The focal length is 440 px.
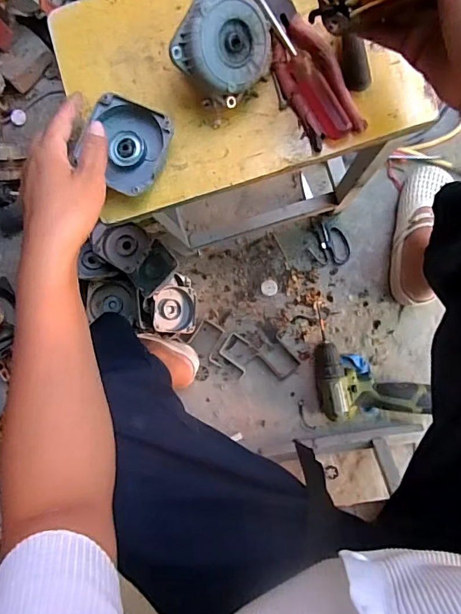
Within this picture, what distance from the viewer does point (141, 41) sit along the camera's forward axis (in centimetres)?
42.3

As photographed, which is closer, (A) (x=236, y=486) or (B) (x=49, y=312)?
(B) (x=49, y=312)

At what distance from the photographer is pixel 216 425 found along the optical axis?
874 millimetres

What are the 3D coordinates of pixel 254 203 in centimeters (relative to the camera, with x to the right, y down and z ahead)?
(4.6, -20.3, 86.0)

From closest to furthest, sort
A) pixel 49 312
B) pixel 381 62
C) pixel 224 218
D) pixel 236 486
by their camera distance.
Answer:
pixel 49 312 < pixel 381 62 < pixel 236 486 < pixel 224 218

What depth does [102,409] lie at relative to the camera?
0.360 m

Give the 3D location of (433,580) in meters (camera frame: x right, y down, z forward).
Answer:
(0.124, 0.167, 0.295)

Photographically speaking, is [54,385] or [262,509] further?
[262,509]

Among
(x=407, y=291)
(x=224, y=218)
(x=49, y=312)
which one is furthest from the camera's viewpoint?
(x=224, y=218)

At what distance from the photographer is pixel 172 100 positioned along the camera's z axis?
42.3 cm

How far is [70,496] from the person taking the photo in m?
0.328

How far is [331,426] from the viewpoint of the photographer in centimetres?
85.8

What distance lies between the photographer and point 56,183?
0.332m

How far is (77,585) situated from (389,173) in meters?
0.805

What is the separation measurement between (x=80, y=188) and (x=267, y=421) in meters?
0.643

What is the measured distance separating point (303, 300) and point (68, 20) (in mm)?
592

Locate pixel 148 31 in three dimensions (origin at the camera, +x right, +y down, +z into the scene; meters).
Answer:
(-0.083, -0.278, 0.424)

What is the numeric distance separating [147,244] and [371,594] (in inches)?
22.37

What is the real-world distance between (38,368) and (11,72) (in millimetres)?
771

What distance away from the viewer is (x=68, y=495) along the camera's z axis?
12.88 inches

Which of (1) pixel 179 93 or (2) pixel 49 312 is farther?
(1) pixel 179 93

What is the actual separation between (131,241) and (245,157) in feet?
1.261

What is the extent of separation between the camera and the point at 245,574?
45.4 cm
